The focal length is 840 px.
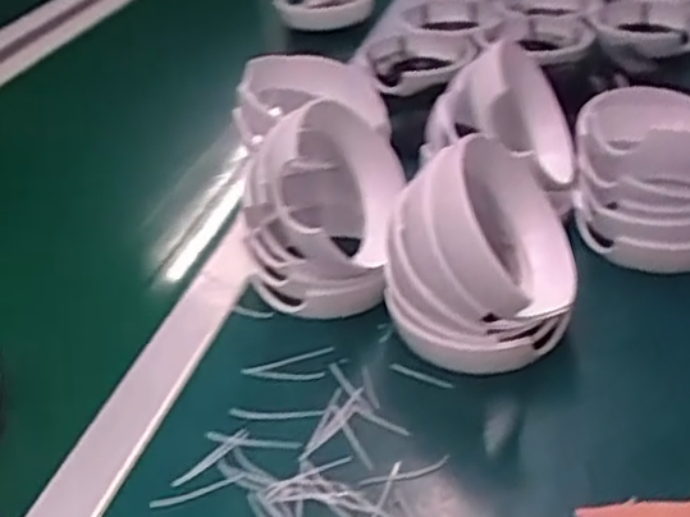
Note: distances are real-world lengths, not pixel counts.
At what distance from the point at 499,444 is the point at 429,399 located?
0.180 ft

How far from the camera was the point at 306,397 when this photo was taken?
512 mm

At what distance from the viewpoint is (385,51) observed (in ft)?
3.180

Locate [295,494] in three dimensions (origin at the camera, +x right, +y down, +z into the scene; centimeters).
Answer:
(-2.6, 12.5, 44.6)

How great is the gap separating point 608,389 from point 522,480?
94 millimetres

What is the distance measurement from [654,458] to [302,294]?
0.244 m

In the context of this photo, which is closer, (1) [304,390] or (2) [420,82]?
(1) [304,390]

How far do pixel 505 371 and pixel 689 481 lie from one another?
126 mm

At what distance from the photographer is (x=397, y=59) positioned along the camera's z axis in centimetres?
96.7

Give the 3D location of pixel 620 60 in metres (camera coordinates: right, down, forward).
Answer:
(0.257, -0.185, 0.781)

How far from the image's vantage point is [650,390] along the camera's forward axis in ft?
1.638

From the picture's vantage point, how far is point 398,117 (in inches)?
31.44

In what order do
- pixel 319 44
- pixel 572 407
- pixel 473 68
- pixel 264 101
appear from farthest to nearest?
pixel 319 44 → pixel 264 101 → pixel 473 68 → pixel 572 407

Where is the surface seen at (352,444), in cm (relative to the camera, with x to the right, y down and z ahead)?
(0.4, 10.6, 47.7)

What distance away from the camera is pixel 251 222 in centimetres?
61.3

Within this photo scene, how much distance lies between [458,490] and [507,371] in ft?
0.331

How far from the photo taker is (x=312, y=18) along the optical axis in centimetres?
113.5

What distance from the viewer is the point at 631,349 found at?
0.534 metres

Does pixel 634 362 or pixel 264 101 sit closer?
pixel 634 362

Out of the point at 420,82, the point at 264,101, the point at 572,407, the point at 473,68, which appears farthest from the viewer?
the point at 420,82

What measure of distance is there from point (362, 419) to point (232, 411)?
7.7 cm

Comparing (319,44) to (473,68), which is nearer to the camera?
(473,68)

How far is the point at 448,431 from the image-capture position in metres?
0.482
